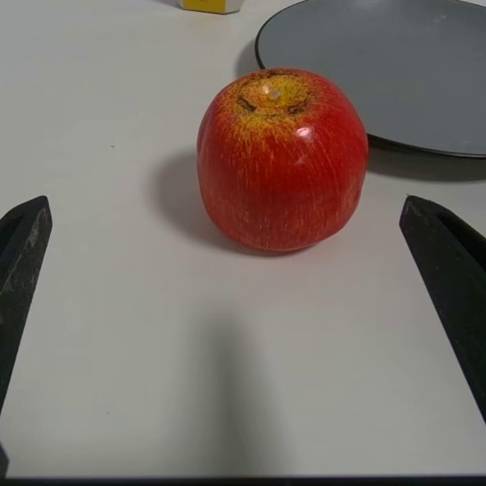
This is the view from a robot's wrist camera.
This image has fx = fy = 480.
The red apple seen at x=282, y=158 is how far from the plate seen at x=436, y=74?
0.217m or so.
For this image, determine the depth of the plate.
Close to 0.335m.
Would you mind estimating how wide the red apple is?
0.072m wide.
What's the z-distance of the red apple from the camera?
Close to 0.187m.
